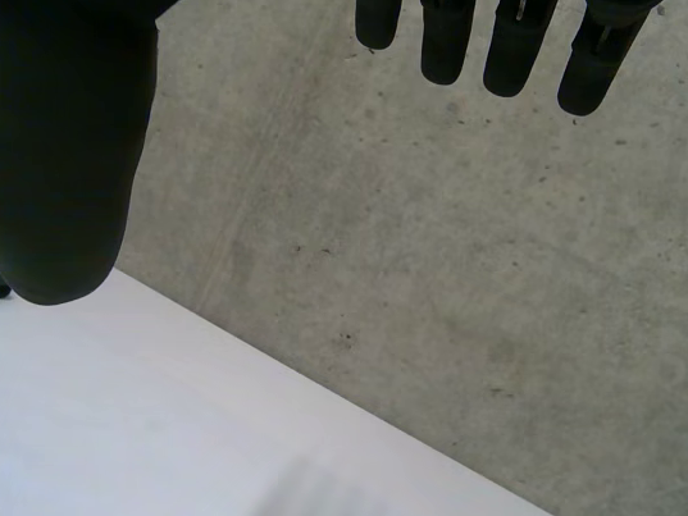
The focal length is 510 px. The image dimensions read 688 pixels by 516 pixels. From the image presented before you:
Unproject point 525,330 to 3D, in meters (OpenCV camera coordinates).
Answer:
(0.227, 0.091, 0.624)

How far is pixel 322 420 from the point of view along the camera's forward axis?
1.969ft

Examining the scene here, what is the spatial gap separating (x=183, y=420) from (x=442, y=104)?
463mm

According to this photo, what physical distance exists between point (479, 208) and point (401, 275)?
131mm

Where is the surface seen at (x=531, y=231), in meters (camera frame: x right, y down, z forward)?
(0.229, -0.033, 0.612)

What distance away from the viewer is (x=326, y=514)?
1.458 feet

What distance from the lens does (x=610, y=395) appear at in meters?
0.607

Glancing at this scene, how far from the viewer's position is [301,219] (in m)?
0.680

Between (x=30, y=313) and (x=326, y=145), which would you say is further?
(x=326, y=145)

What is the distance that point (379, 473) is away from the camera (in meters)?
0.547

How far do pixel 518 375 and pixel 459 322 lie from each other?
3.88 inches

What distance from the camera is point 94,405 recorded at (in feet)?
1.446

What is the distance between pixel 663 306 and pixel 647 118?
221 mm

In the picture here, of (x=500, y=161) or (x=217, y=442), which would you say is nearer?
(x=217, y=442)

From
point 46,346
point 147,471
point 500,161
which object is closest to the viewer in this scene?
point 147,471

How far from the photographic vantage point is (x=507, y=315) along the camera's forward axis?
24.70 inches

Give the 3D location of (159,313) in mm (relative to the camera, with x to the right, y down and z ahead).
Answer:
(-244, 73, 675)

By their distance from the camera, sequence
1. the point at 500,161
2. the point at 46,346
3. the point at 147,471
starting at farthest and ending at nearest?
the point at 500,161, the point at 46,346, the point at 147,471

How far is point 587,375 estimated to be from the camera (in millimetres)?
611

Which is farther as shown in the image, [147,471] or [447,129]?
[447,129]

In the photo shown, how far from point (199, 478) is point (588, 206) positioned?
1.667ft

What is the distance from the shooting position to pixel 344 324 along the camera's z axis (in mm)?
679

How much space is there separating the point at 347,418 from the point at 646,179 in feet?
1.504
